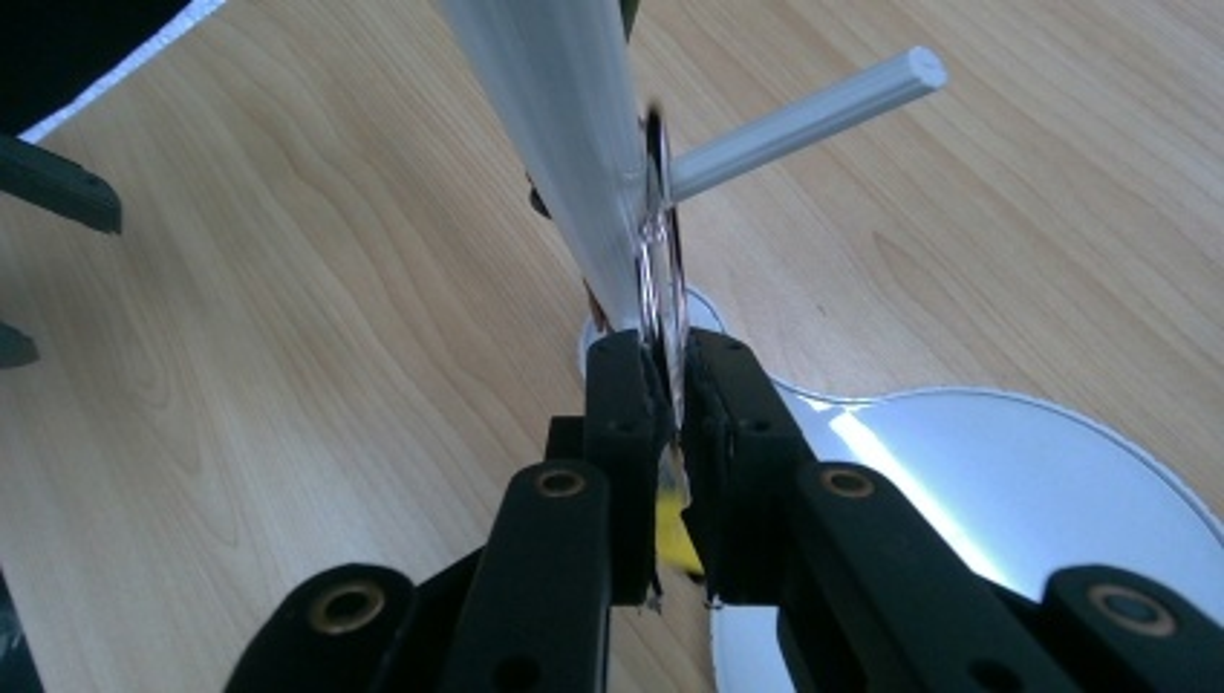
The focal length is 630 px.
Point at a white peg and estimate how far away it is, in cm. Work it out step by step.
Pixel: (806, 116)
Edge pixels: (673, 181), (939, 62)
Apparent span = √((939 − 673)² + (181 − 62)²) = 291 px
True span ≈ 4.2 cm
Distance from the camera = focal length × true span / apparent span = 630 × 4.2 / 291 = 9.1 cm
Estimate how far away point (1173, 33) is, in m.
0.250
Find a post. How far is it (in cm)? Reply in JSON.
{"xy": [558, 131], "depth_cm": 8.0}
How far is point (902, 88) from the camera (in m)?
0.090
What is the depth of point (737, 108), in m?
0.275
